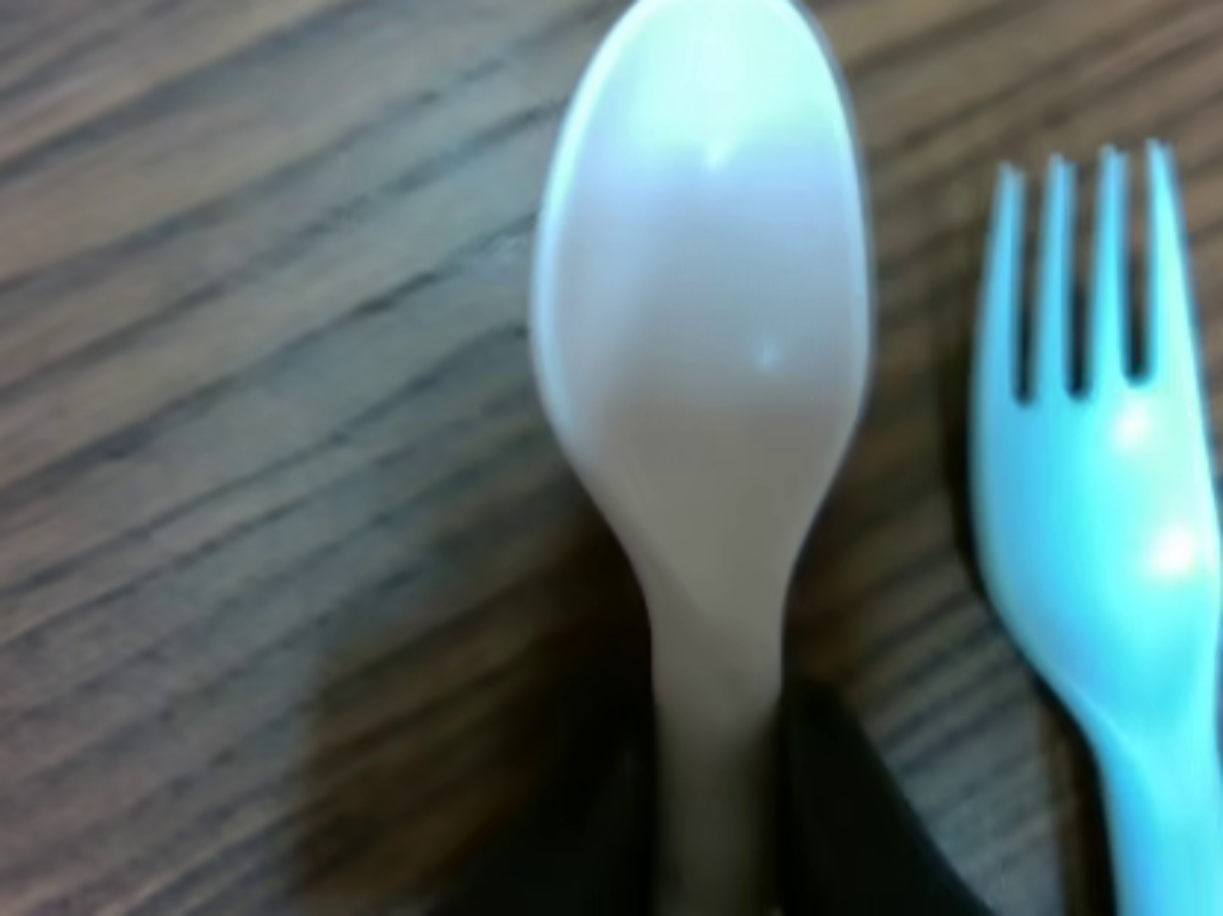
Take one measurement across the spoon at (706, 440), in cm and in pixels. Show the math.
Real span ~ 2.7 cm
Edges: (561, 440), (847, 440)
Apparent span = 847 - 561 = 286 px
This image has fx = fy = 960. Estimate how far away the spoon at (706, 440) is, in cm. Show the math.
Distance from the camera = focal length * real span / apparent span = 960 * 2.7 / 286 = 9.1 cm
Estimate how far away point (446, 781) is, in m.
0.098
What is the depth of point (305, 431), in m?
0.096
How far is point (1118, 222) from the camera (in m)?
0.100
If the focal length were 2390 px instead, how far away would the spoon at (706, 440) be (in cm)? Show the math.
Distance from the camera = focal length * real span / apparent span = 2390 * 2.7 / 286 = 22.6 cm
